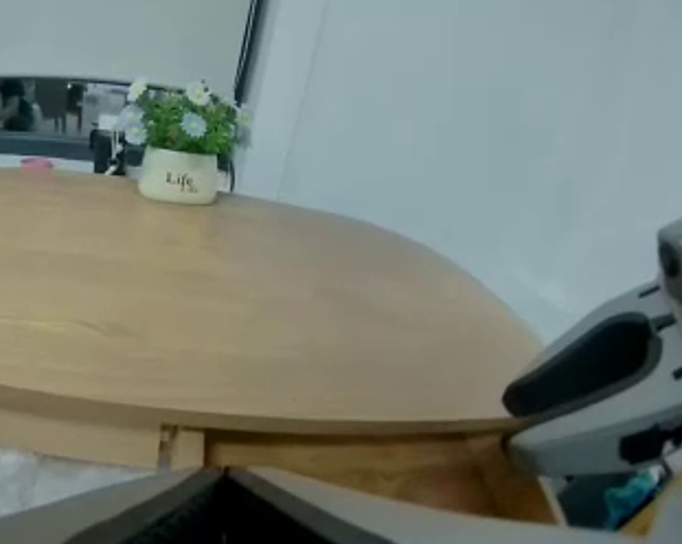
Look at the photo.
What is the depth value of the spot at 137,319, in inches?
Approximately 8.0 inches
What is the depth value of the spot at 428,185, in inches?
Approximately 35.9 inches
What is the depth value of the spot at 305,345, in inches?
Approximately 10.2 inches
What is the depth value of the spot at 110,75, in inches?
Approximately 23.8 inches
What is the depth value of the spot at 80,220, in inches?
Approximately 11.9 inches
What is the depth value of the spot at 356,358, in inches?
Approximately 10.6 inches
